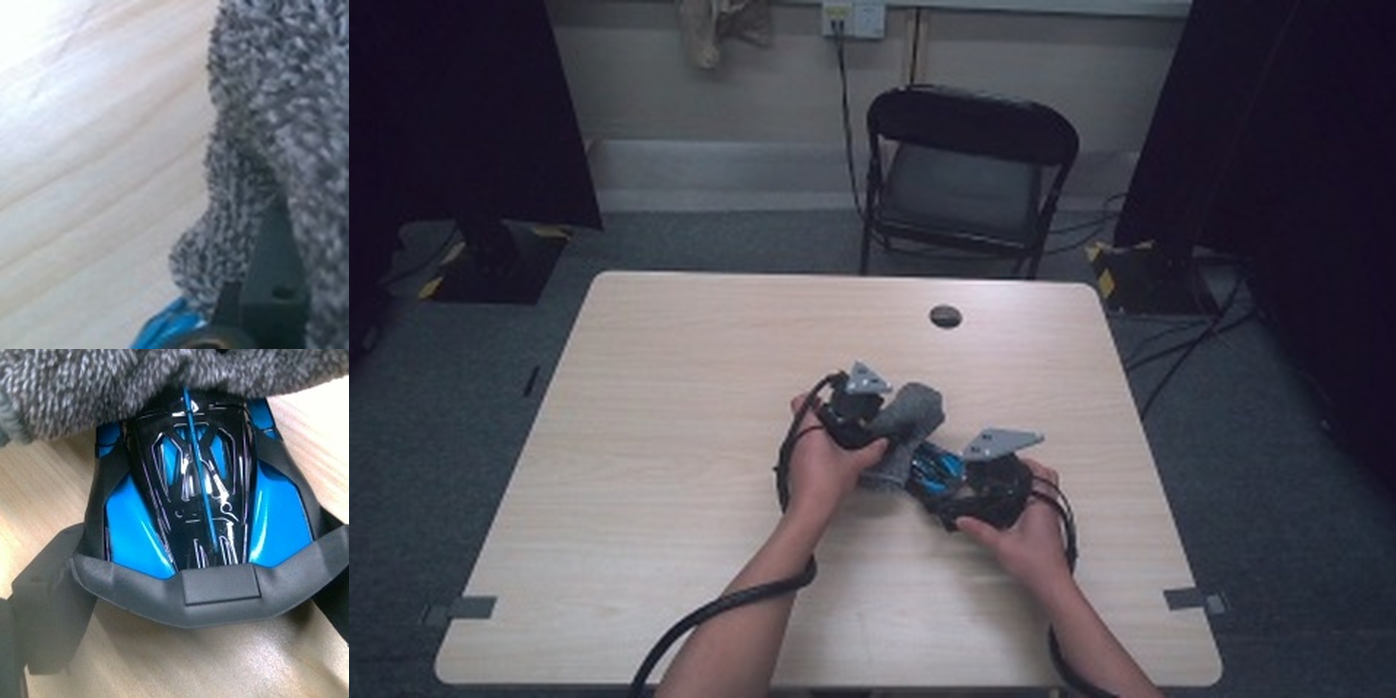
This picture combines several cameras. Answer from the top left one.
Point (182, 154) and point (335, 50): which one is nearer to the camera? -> point (335, 50)
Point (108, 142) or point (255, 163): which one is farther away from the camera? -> point (108, 142)
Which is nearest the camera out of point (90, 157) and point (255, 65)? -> point (255, 65)
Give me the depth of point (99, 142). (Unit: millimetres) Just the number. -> 179
